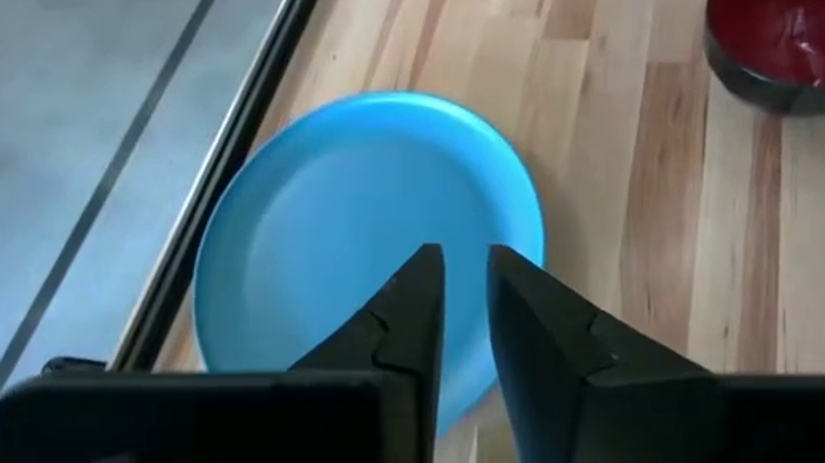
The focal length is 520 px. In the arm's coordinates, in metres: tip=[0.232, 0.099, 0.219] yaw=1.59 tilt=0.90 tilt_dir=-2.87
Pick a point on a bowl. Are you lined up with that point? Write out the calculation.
Bowl: at (821, 2)
Spot straight below the gripper: (563, 396)
Gap right in the image ≈ 0.187 m
Gap up in the image ≈ 0.213 m
Image right, in the arm's axes = (cos(yaw), sin(yaw)) = (cos(1.59), sin(1.59)) = (-0.019, 1.000)
Image up, in the arm's axes = (-sin(yaw), cos(yaw)) = (-1.000, -0.019)
Move = gap right · image right + gap up · image up = 0.187 · (-0.019, 1.000) + 0.213 · (-1.000, -0.019) = (-0.217, 0.183) m
Goal = tip + move = (0.232, 0.099) + (-0.217, 0.183) = (0.015, 0.282) m
Length of the move = √((-0.217)² + 0.183²) = 0.284 m
Lined up (within 0.02 m)? 0.284 ≥ 0.02, so no
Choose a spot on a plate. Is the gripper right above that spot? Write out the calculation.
Plate: at (387, 175)
Spot straight below the gripper: (563, 396)
Gap right in the image ≈ -0.110 m
Gap up in the image ≈ 0.159 m
Image right, in the arm's axes = (cos(yaw), sin(yaw)) = (cos(1.59), sin(1.59)) = (-0.019, 1.000)
Image up, in the arm's axes = (-sin(yaw), cos(yaw)) = (-1.000, -0.019)
Move = gap right · image right + gap up · image up = -0.110 · (-0.019, 1.000) + 0.159 · (-1.000, -0.019) = (-0.157, -0.113) m
Goal = tip + move = (0.232, 0.099) + (-0.157, -0.113) = (0.075, -0.014) m
Length of the move = √((-0.157)² + (-0.113)²) = 0.193 m
Lined up (within 0.02 m)? 0.193 ≥ 0.02, so no
